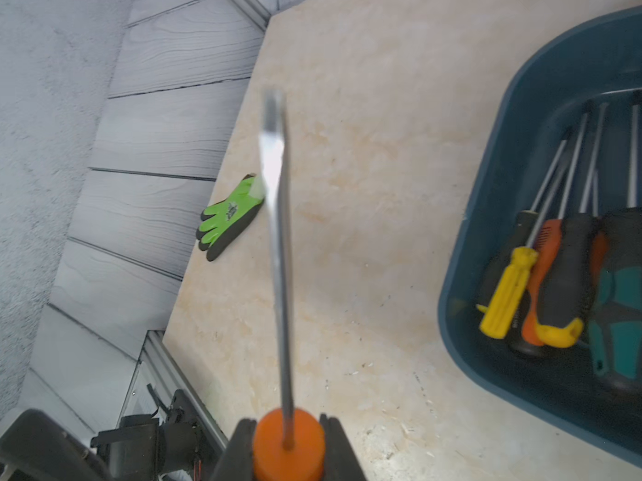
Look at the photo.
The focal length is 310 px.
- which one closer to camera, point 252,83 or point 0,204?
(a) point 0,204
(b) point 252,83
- (a) point 0,204
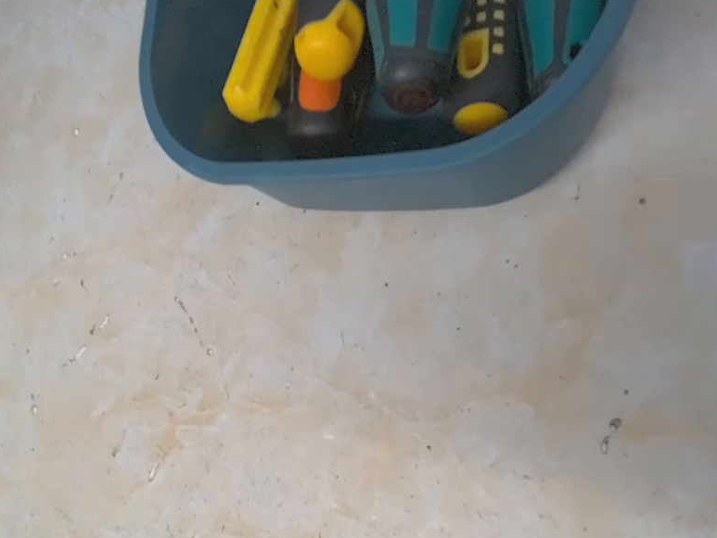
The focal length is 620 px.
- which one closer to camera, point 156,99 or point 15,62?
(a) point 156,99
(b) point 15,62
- (a) point 156,99
